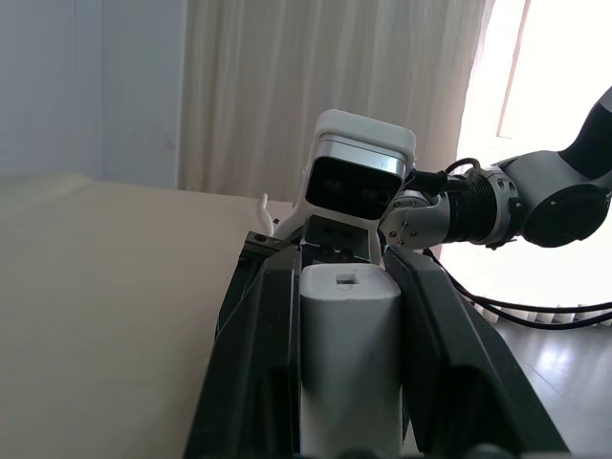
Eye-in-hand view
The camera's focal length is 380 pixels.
How far away from the viewer does the point at column 416, row 51 sit in centimeters?
119.0
Please tell me the depth of the white charger @ column 349, row 335 as seen from the camera. Answer in centimeters.
7.6
What's the distance from my viewpoint to the point at column 217, row 38 in centimeters?
111.2
